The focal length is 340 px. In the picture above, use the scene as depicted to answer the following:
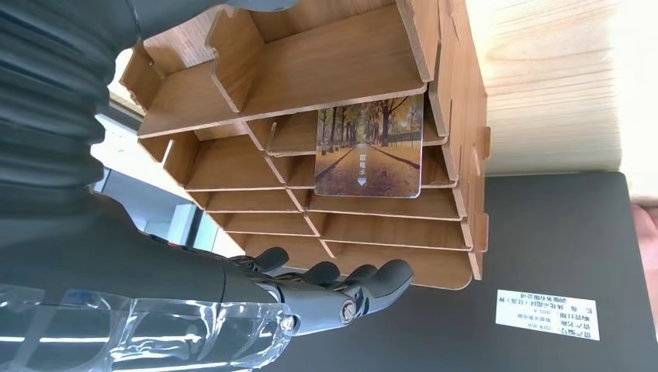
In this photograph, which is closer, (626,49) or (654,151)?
(626,49)

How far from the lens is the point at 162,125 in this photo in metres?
0.222

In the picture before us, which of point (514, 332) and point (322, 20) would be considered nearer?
point (322, 20)

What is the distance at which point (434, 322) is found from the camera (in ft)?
0.982

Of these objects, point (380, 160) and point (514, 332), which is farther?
point (514, 332)

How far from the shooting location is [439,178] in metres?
0.171

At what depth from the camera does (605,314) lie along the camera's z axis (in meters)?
0.253

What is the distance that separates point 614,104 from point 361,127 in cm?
20.9

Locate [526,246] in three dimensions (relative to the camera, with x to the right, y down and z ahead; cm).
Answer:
(18.1, 5.1, 30.3)

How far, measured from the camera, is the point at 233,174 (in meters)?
0.244

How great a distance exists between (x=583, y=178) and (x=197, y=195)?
0.355 metres

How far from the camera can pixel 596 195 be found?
30.3 centimetres

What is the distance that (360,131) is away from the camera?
0.176 m

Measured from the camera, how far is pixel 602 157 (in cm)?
30.3

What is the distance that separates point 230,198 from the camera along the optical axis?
268 mm

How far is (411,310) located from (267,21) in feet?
0.884

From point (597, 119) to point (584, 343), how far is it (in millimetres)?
173

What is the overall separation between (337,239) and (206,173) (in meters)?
0.114

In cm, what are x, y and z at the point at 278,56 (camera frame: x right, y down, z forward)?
(-3.0, -8.0, 19.9)

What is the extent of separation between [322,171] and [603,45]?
0.627ft

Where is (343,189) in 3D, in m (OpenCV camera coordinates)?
(0.008, 0.000, 0.179)
